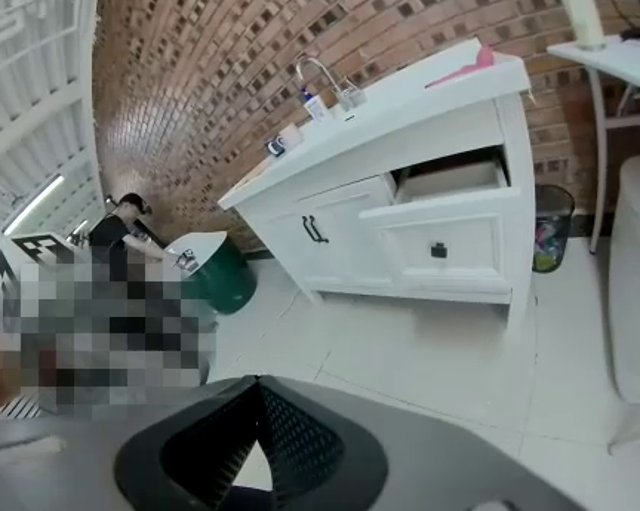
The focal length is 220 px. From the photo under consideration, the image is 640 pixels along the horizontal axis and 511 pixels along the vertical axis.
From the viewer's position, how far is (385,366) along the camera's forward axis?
2.804 feet

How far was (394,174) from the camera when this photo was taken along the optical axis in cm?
63.6

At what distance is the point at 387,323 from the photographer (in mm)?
1007

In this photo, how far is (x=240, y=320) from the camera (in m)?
1.561

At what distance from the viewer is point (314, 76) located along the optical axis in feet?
2.925

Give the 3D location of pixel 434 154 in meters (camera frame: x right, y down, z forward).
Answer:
(0.277, -0.234, 0.503)

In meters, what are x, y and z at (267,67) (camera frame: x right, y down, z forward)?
(-0.209, -0.943, 0.920)

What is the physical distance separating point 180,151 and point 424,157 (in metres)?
1.895

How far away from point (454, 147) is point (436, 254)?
0.803 feet

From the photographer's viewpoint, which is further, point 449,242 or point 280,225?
point 280,225

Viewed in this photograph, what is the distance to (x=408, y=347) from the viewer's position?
87.4 cm

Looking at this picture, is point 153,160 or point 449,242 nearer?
point 449,242

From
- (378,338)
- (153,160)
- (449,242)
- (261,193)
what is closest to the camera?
(449,242)

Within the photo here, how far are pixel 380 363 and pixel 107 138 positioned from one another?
3642mm

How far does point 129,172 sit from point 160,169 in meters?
0.915

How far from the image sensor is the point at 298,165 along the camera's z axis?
0.652 metres

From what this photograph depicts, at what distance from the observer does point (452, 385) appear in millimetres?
687

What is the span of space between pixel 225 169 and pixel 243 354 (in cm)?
133.2

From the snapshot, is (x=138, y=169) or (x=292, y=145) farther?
(x=138, y=169)

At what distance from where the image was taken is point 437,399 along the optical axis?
0.675 meters

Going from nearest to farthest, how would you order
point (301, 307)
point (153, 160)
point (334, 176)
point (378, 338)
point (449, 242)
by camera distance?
1. point (449, 242)
2. point (334, 176)
3. point (378, 338)
4. point (301, 307)
5. point (153, 160)

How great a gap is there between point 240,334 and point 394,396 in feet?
3.558

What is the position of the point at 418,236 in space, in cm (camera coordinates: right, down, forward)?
(20.8, -4.1, 47.4)
